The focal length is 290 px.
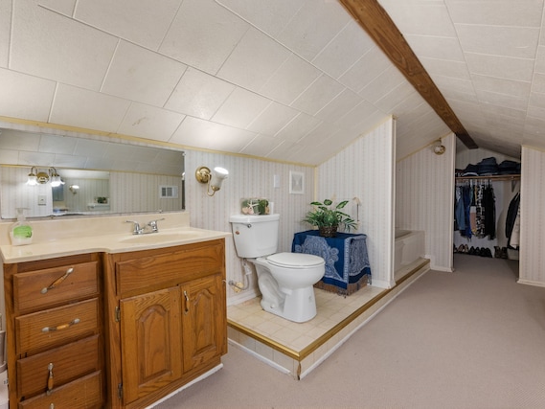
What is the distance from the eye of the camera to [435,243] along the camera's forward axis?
440 centimetres

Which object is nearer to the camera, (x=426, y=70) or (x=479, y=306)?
(x=426, y=70)

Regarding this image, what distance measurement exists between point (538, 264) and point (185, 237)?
4222 mm

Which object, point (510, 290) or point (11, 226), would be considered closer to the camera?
point (11, 226)

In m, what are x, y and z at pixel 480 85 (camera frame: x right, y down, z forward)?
(1.51, -0.86, 2.13)

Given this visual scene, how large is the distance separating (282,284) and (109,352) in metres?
1.32

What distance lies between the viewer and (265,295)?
8.21 feet

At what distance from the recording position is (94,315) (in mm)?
1278

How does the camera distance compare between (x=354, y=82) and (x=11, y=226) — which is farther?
(x=354, y=82)

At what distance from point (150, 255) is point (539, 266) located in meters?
4.45

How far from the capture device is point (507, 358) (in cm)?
197

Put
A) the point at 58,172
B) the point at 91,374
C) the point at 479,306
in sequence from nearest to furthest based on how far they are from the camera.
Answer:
the point at 91,374
the point at 58,172
the point at 479,306

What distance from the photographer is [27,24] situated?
1.07 meters

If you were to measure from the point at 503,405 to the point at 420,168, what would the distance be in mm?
3594

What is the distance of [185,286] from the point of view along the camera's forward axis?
154 cm

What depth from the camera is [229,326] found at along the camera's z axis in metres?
2.19

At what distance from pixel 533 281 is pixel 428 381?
2954mm

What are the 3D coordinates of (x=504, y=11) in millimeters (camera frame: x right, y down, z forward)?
(969, -807, 1233)

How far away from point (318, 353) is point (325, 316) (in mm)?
461

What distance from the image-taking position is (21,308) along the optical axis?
1.08 metres

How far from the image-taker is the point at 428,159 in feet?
14.6

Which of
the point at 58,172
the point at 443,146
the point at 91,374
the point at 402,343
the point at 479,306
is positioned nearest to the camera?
the point at 91,374

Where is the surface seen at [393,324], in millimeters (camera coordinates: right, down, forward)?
(1024, 1022, 2473)
